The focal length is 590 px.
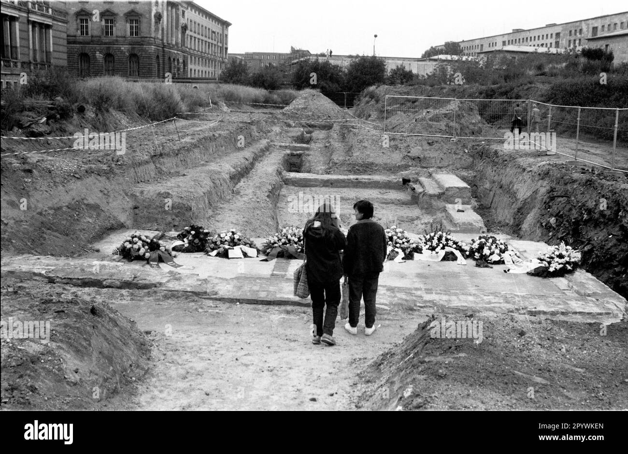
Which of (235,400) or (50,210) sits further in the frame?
(50,210)

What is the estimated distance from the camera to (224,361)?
5715 mm

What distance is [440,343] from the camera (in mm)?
4996

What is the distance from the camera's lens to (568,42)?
61.4 m

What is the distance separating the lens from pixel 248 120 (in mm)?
26766

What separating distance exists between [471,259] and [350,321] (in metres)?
3.48

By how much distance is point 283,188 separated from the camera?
754 inches

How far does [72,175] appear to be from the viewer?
34.1 ft

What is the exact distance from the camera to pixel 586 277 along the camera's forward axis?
8383mm

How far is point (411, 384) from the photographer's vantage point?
437 centimetres

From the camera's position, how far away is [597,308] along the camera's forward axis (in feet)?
23.8

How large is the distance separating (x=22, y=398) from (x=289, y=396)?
204 centimetres

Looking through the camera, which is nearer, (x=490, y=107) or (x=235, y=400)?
(x=235, y=400)

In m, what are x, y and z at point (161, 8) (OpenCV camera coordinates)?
(-14.05, -20.13, 53.97)

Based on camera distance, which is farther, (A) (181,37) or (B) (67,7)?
(A) (181,37)

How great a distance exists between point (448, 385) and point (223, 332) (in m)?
3.07

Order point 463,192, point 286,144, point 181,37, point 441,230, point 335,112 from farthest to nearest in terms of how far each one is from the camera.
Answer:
point 181,37 → point 335,112 → point 286,144 → point 463,192 → point 441,230

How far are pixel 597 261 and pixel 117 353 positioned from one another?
27.4 ft

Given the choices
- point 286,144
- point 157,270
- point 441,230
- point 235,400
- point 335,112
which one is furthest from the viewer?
point 335,112

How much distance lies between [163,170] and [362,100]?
109 feet

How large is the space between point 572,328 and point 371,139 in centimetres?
1743

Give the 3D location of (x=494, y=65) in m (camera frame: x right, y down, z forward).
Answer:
(14.15, -12.65, 45.91)

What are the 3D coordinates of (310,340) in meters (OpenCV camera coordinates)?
(-0.03, 1.24, 6.44)
